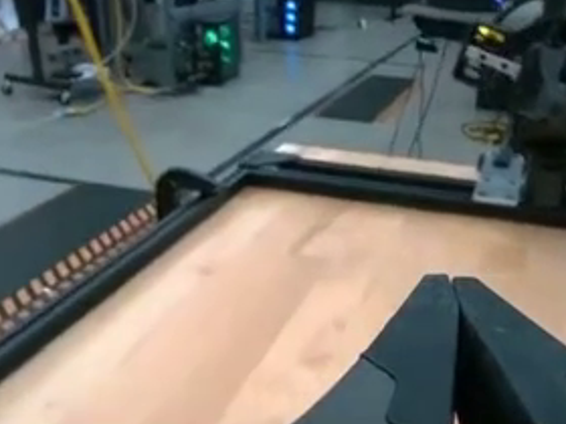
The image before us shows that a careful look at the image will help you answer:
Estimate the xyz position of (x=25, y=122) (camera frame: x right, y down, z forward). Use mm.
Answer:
(-1490, -533, 4120)

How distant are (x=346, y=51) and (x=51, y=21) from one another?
2.451 meters

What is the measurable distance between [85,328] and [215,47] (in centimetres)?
467.0

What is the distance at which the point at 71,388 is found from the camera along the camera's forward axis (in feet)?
1.569

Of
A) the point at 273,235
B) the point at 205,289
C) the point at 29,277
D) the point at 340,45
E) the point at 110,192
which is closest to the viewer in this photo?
the point at 205,289

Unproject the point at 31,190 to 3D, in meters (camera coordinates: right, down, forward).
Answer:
(-1.093, -0.096, 3.099)

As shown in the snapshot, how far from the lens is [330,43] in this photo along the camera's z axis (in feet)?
19.802

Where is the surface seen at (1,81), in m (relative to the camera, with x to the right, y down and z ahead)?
(-1.976, -0.933, 5.007)

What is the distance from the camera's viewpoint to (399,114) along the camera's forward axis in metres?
4.281

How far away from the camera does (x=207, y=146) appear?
12.082 ft

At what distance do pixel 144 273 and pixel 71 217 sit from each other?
7.608ft

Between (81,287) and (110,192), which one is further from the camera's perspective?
(110,192)

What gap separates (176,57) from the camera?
16.078 feet

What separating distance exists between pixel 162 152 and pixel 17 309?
5.205 ft

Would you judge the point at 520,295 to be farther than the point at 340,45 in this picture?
No

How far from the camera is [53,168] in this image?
3385 mm

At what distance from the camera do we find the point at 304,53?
230.29 inches

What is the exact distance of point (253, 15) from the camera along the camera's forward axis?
5942 mm

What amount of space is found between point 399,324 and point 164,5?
5.018 metres

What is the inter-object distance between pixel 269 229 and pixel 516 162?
1.159 ft

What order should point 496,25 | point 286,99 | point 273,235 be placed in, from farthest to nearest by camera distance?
point 286,99, point 273,235, point 496,25

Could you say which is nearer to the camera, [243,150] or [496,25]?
[496,25]

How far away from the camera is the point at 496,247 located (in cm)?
66.2
